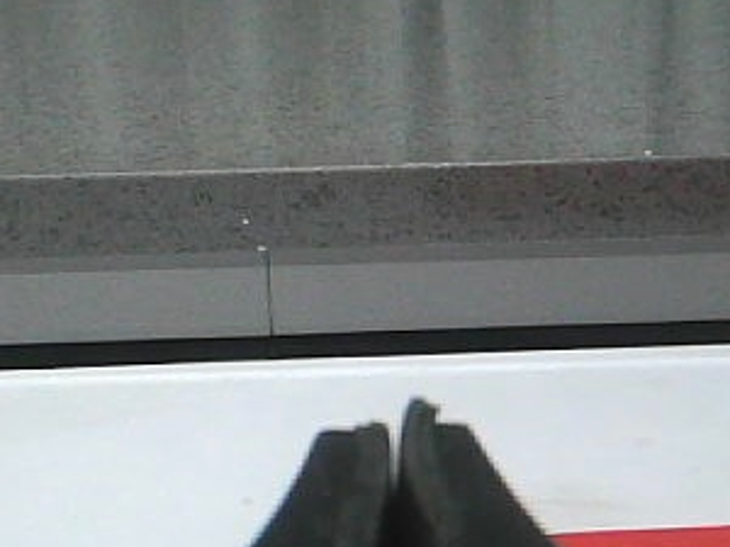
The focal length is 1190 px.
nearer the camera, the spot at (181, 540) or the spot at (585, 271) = The spot at (181, 540).
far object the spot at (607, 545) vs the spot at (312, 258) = The spot at (312, 258).
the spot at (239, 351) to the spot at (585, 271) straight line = 17.4 centimetres.
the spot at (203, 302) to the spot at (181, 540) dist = 15.4 centimetres.
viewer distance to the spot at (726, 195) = 54.6 centimetres.
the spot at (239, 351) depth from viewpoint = 59.3 centimetres.
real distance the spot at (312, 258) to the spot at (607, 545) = 22.7 centimetres.
